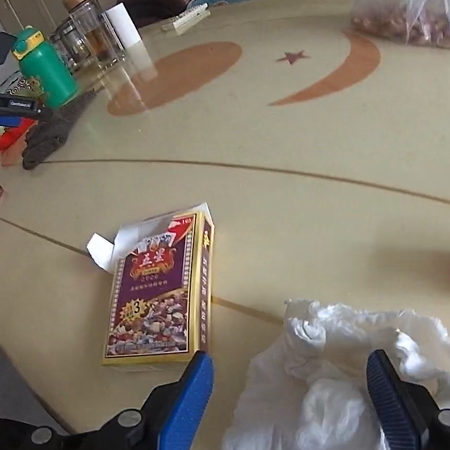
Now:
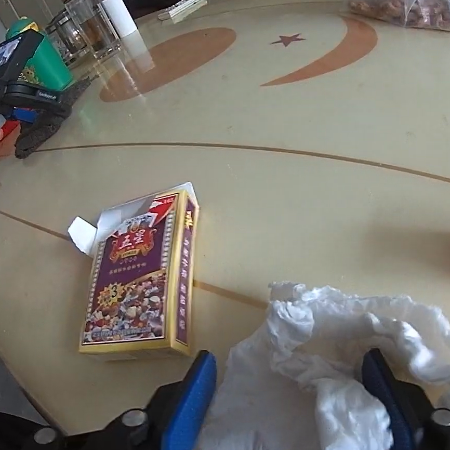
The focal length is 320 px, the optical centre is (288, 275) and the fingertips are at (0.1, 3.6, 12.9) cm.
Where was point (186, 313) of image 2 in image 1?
[207, 328]
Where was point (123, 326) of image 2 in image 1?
[147, 340]
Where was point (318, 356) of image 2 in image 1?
[328, 362]
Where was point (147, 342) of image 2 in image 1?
[171, 356]
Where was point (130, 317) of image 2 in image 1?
[153, 332]
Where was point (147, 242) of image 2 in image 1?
[167, 261]
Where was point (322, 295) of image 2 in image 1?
[335, 312]
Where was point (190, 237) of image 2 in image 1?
[207, 256]
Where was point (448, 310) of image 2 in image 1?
[446, 321]
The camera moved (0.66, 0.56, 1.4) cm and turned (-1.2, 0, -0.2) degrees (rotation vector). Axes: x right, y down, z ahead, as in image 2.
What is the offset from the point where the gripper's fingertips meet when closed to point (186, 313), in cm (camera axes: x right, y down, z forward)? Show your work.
In image 1: (207, 328)
Lens distortion: too large to triangulate
Estimated depth ≈ 14.9 cm
Right of the camera ≈ -4.9 cm
Down from the camera ≈ 1.8 cm
From the fingertips = (right, down, depth) − fingertips = (-4.9, 1.8, 14.9) − (0.1, 3.6, 12.9) = (-5.0, -1.8, 2.0) cm
Between the fingers? no
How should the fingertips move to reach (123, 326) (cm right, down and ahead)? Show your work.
In image 1: (147, 340)
Lens distortion: too large to triangulate
Estimated depth ≈ 13.5 cm
Right of the camera ≈ -7.8 cm
Down from the camera ≈ 2.4 cm
From the fingertips = (right, down, depth) − fingertips = (-7.8, 2.4, 13.5) − (0.1, 3.6, 12.9) = (-7.9, -1.2, 0.6) cm
Between the fingers? no
